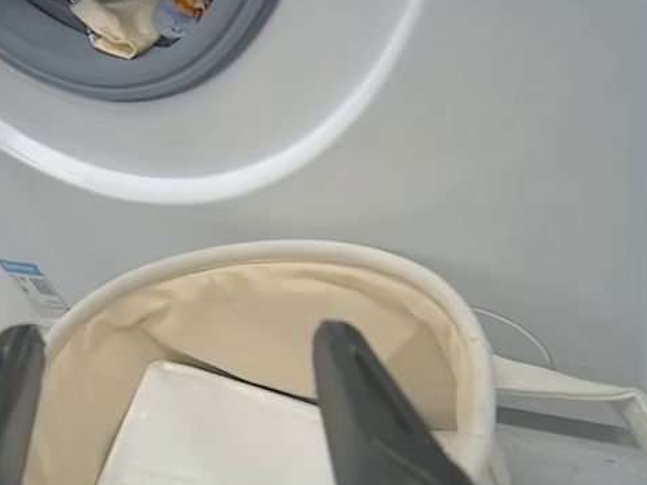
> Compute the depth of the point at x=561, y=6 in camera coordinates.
approximately 317 millimeters
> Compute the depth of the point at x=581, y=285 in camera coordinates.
approximately 429 millimeters
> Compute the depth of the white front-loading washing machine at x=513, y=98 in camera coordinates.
approximately 356 millimeters
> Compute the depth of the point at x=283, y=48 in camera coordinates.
approximately 406 millimeters
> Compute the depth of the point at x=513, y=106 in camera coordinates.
approximately 359 millimeters
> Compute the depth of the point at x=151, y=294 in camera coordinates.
approximately 503 millimeters
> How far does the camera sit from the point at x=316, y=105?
approximately 421 millimeters
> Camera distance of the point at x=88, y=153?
approximately 535 millimeters
